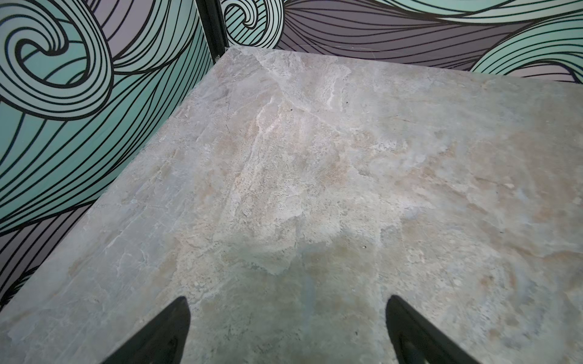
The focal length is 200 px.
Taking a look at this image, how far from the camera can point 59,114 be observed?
0.206 metres

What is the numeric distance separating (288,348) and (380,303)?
0.233 ft

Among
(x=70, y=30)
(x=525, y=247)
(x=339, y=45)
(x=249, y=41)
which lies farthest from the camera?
(x=249, y=41)

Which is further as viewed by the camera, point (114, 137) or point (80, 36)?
point (114, 137)

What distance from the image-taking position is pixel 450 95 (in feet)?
0.931

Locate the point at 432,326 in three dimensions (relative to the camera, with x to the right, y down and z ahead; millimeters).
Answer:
(52, 47, 73)

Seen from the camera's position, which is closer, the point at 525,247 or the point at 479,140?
the point at 525,247

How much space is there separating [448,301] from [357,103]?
0.736 ft

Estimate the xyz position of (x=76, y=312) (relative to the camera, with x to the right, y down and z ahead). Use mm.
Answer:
(-152, 86, 147)

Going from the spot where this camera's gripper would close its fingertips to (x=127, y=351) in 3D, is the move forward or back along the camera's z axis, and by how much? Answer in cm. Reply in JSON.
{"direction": "back", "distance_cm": 3.3}

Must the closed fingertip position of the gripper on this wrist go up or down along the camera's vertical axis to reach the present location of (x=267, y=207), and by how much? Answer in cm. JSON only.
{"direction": "up", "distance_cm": 3.1}

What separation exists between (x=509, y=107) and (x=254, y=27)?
16.24 inches

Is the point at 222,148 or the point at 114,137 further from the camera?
the point at 114,137

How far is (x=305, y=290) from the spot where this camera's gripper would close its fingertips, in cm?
6.3

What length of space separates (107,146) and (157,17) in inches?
7.25

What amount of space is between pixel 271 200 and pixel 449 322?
0.516 ft

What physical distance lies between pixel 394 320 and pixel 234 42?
1.584 ft

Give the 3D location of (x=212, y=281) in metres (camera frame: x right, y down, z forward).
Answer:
(-0.058, 0.069, 0.157)

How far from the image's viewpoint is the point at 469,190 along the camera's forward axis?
19.8 centimetres

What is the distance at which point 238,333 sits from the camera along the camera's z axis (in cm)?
13.8

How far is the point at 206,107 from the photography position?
27.7 cm

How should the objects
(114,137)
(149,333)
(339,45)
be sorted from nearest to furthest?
(149,333)
(114,137)
(339,45)

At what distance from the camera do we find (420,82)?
301 mm

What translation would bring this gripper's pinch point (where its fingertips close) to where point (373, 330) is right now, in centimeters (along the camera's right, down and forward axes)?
(5.8, 4.1, 4.3)

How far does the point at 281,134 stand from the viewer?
0.804 feet

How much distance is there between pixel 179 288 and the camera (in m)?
0.154

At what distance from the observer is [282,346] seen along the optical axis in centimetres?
13.4
